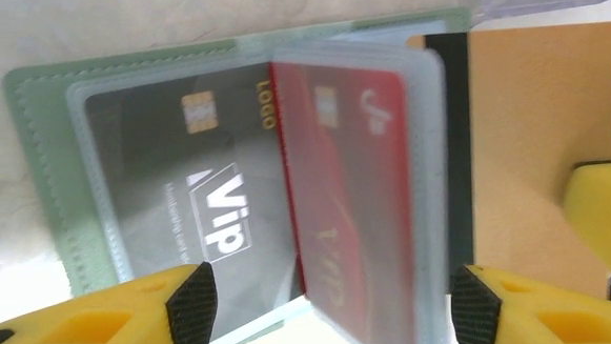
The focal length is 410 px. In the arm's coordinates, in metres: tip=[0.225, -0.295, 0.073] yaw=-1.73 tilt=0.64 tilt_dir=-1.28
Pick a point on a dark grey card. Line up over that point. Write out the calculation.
Dark grey card: pixel (200, 193)
Spot straight below the gripper: (248, 217)
Error right in the picture ≈ -0.014 m
Error up in the picture ≈ 0.011 m
Picture right, in the arm's axes = (cos(yaw), sin(yaw)) = (cos(-1.73), sin(-1.73)) = (-0.159, -0.987)
Picture up, in the arm's axes = (-sin(yaw), cos(yaw)) = (0.987, -0.159)
Move = error right × picture right + error up × picture up = -0.014 × (-0.159, -0.987) + 0.011 × (0.987, -0.159) = (0.013, 0.012) m
Goal = tip + move = (0.225, -0.295) + (0.013, 0.012) = (0.238, -0.283) m
Length of the move = √(0.013² + 0.012²) = 0.018 m
Lined up before moving (within 0.02 m)? 0.018 < 0.02, so yes
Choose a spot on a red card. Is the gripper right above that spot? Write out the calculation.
Red card: pixel (352, 193)
Spot straight below the gripper: (248, 217)
Error right in the picture ≈ 0.017 m
Error up in the picture ≈ 0.014 m
Picture right, in the arm's axes = (cos(yaw), sin(yaw)) = (cos(-1.73), sin(-1.73)) = (-0.159, -0.987)
Picture up, in the arm's axes = (-sin(yaw), cos(yaw)) = (0.987, -0.159)
Move = error right × picture right + error up × picture up = 0.017 × (-0.159, -0.987) + 0.014 × (0.987, -0.159) = (0.011, -0.019) m
Goal = tip + move = (0.225, -0.295) + (0.011, -0.019) = (0.236, -0.314) m
Length of the move = √(0.011² + (-0.019)²) = 0.022 m
Lined up (within 0.02 m)? 0.022 ≥ 0.02, so no
